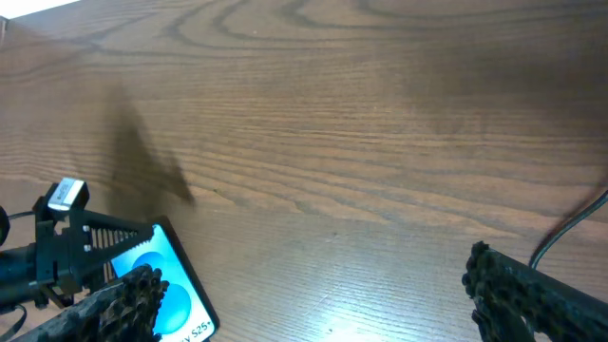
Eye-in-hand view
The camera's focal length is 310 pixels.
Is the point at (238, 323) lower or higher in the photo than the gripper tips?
lower
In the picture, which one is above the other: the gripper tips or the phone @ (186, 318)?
the gripper tips
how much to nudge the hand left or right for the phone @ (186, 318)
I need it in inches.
5.3 in left
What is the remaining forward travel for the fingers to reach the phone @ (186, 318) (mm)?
about 181 mm
